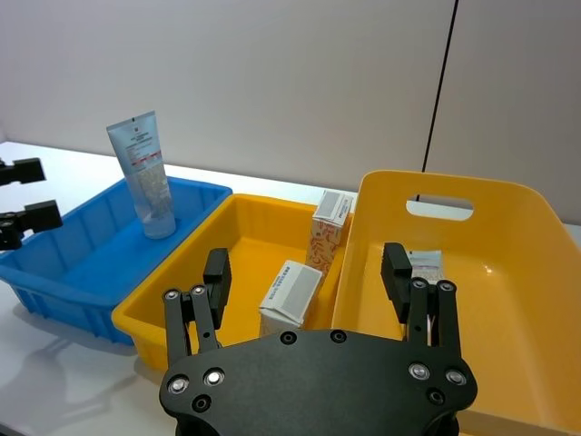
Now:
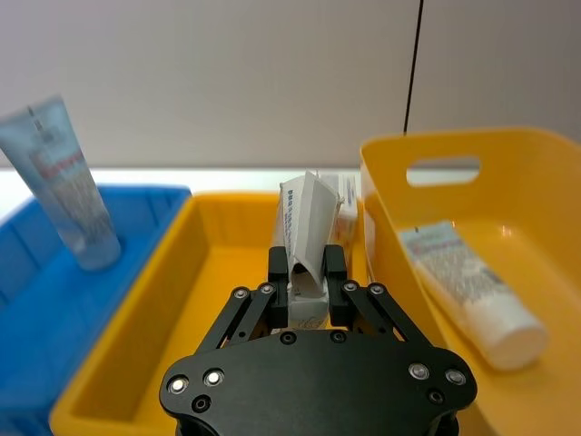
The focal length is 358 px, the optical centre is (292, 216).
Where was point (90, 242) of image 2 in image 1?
[154, 216]
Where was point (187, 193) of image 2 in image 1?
[229, 192]
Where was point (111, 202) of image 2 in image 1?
[174, 190]
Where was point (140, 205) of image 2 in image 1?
[195, 196]
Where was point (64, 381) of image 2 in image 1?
[122, 296]
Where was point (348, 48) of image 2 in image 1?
[378, 94]
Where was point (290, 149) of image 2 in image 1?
[324, 170]
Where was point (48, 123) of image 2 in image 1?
[143, 130]
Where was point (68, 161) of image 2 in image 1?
[151, 157]
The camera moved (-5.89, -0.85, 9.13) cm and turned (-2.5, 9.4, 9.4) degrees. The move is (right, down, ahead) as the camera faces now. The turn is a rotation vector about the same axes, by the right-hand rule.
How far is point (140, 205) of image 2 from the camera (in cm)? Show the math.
Match in image 1: (195, 196)
Lens distortion: small
Without the rotation = (195, 196) rotated by (2.5, -9.4, -9.4) degrees = (125, 201)
Disparity in x = 125 - 140 = -15 px
Pixels from centre = 125 - 292 = -167 px
Depth = (focal length × move right - pixels from centre × move ahead) / disparity = (358 × (-5.89) - (-167) × 9.13) / (-15) = (-2108.62 - (-1524.71)) / (-15) = -583.91 / (-15) = 38.9 cm
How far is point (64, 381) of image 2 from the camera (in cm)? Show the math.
Match in image 1: (122, 296)
Lens distortion: small
Without the rotation = (122, 296) rotated by (2.5, -9.4, -9.4) degrees = (62, 320)
Disparity in y = 320 - 381 = -61 px
Pixels from centre = 320 - 216 = 104 px
Depth = (focal length × move down - pixels from centre × move ahead) / disparity = (358 × (-0.85) - 104 × 9.13) / (-61) = (-304.3 - 949.52) / (-61) = -1253.82 / (-61) = 20.6 cm
